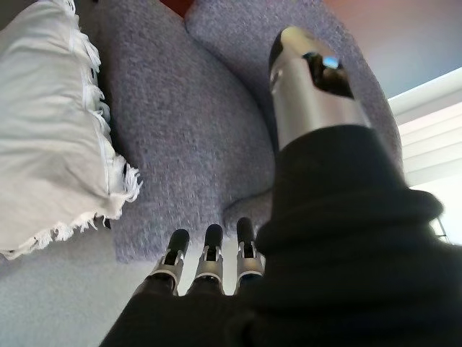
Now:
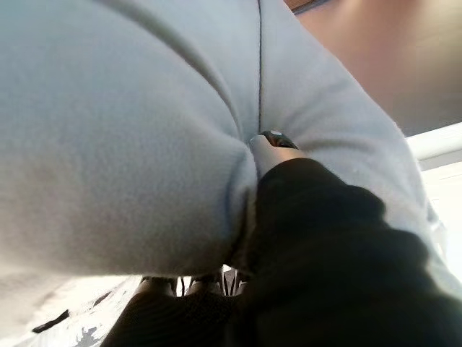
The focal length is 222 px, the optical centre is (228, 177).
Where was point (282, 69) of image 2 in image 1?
out of view
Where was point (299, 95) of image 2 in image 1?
out of view
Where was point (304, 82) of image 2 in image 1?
out of view
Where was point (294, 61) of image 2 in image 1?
out of view
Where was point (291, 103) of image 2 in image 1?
out of view
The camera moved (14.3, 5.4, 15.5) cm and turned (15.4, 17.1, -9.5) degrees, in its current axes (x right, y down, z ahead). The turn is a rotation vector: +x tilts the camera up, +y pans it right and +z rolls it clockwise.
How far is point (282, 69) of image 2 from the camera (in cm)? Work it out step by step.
Match in image 1: out of view, so can't triangulate
Depth ≈ 11.0 cm
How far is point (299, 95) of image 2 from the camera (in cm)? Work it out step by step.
Match in image 1: out of view, so can't triangulate
Depth ≈ 10.5 cm
